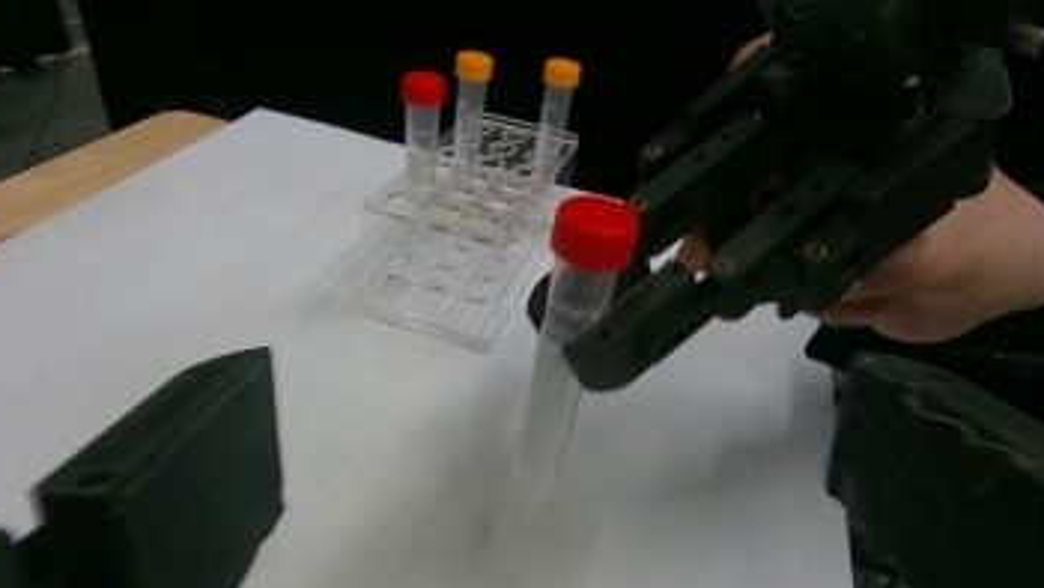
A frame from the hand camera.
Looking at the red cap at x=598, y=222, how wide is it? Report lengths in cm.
2.0
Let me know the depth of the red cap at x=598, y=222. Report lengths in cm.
15.9
